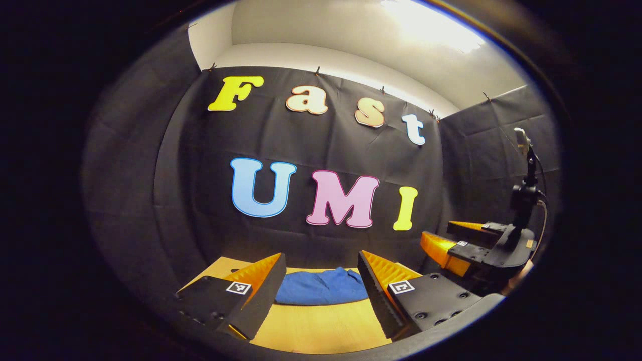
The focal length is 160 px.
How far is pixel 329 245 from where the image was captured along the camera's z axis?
0.803m

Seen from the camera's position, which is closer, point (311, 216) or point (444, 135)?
point (311, 216)

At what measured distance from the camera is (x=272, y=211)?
0.749m

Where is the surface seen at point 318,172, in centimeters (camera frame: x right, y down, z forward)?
(-1.0, -5.8, 78.4)

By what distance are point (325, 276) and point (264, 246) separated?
35.9 cm

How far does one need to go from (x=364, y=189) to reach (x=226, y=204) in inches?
28.35

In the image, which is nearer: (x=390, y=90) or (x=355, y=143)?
(x=355, y=143)

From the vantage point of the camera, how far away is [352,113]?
2.833ft

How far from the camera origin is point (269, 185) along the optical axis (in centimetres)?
74.7

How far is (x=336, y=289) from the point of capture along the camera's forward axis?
1.762 ft

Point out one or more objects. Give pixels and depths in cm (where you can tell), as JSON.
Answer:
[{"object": "blue garment", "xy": [321, 293], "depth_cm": 50.6}, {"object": "bright light", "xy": [432, 25]}, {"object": "pale ceiling", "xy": [351, 29]}]

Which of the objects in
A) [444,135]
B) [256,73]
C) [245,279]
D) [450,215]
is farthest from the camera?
[444,135]

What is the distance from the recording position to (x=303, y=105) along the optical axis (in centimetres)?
80.0

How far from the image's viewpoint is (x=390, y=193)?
856 mm

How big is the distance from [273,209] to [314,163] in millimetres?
331

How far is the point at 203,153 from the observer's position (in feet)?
2.195

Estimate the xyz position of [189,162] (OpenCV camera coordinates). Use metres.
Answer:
(-0.706, -0.125, 0.642)

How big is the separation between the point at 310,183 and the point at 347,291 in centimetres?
59.4
